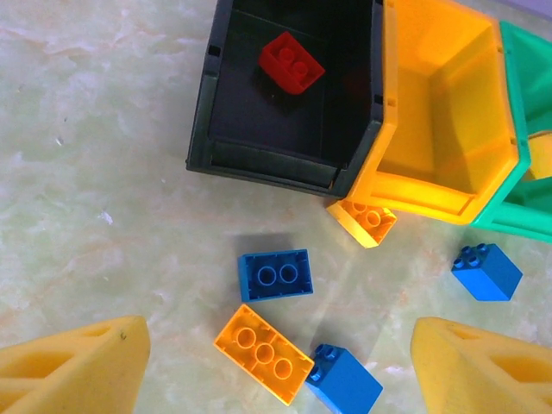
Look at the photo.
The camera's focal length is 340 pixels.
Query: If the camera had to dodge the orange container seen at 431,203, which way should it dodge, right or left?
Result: left
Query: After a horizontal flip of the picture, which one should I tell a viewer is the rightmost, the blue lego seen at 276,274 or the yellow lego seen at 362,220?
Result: the blue lego
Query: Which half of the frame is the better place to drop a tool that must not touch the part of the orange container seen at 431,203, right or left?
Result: left
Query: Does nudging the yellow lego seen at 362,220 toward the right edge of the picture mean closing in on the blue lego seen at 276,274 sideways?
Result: no
